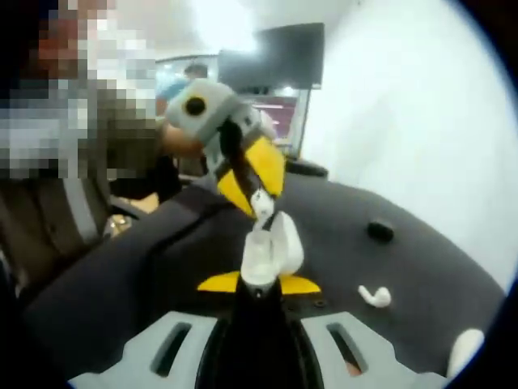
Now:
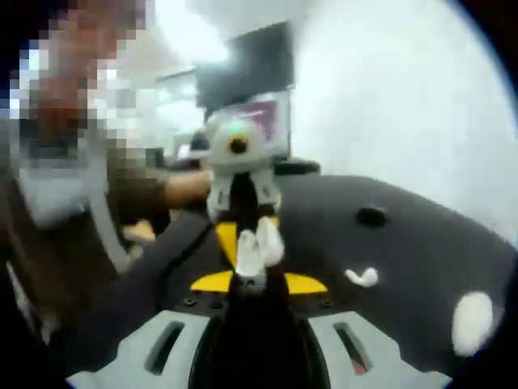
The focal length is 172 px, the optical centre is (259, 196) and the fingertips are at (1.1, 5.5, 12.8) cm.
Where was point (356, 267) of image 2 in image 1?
[368, 285]
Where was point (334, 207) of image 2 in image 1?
[341, 215]
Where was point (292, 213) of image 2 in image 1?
[299, 214]
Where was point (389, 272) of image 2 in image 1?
[398, 294]
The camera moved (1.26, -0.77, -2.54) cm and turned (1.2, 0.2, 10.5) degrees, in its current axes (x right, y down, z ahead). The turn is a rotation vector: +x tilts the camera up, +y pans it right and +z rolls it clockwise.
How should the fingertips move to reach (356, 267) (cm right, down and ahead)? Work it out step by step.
Same point in image 1: (368, 285)
Lens distortion: too large to triangulate
Depth ≈ 14.5 cm
Right of the camera ≈ 10.0 cm
Down from the camera ≈ 7.4 cm
From the fingertips = (right, down, depth) − fingertips = (10.0, 7.4, 14.5) − (1.1, 5.5, 12.8) = (8.9, 1.9, 1.7) cm
Between the fingers? no
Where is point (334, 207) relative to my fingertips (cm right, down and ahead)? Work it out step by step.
Same point in image 1: (341, 215)
Lens distortion: too large to triangulate
Depth ≈ 33.4 cm
Right of the camera ≈ 15.8 cm
Down from the camera ≈ 2.3 cm
From the fingertips = (right, down, depth) − fingertips = (15.8, 2.3, 33.4) − (1.1, 5.5, 12.8) = (14.7, -3.2, 20.6) cm
Between the fingers? no
